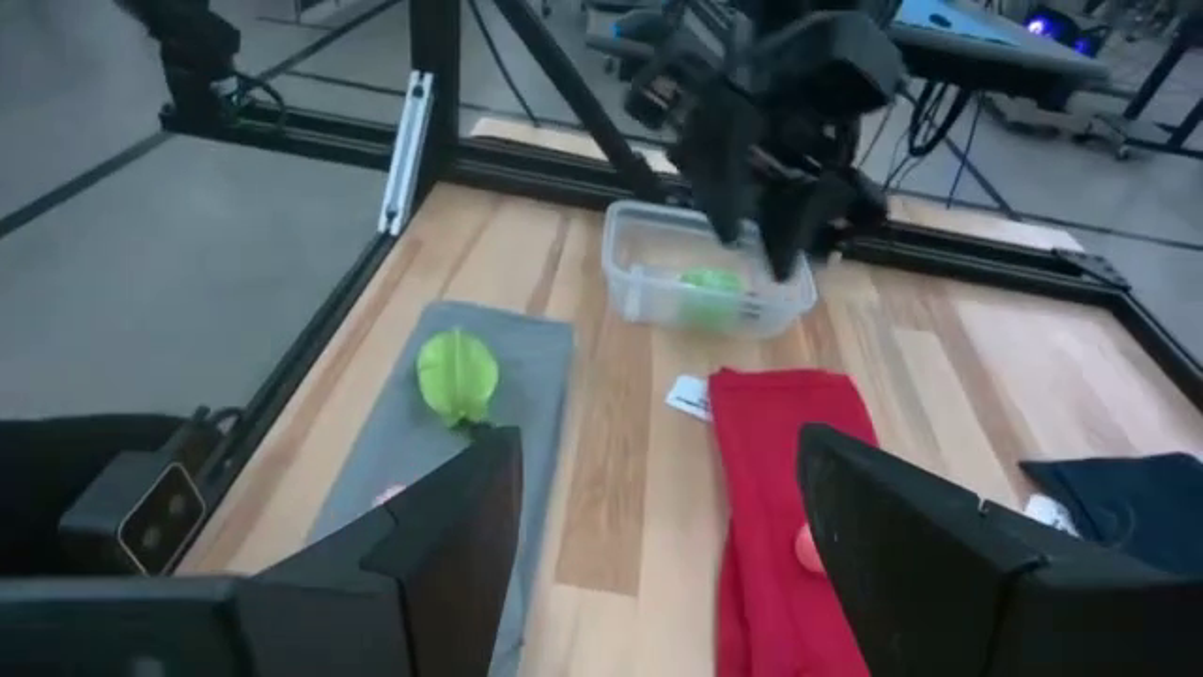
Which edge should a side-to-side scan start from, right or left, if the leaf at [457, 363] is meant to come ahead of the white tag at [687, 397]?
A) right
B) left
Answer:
B
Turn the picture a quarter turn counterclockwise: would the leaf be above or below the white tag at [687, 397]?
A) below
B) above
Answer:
A
